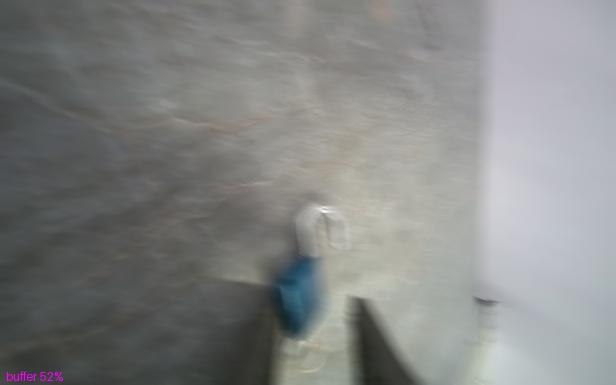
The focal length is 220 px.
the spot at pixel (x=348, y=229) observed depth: 13.1cm.
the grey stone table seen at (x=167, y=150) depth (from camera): 7.0cm.
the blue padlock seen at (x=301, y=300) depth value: 9.4cm.
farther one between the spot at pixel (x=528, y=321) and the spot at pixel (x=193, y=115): The spot at pixel (x=528, y=321).
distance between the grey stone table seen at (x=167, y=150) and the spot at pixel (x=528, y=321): 60.4cm.
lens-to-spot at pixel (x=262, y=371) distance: 6.6cm.
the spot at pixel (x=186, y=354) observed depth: 7.6cm.
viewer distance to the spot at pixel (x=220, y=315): 8.3cm.
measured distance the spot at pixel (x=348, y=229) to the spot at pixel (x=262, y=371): 8.0cm.
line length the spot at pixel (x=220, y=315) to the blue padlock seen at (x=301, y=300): 3.3cm.
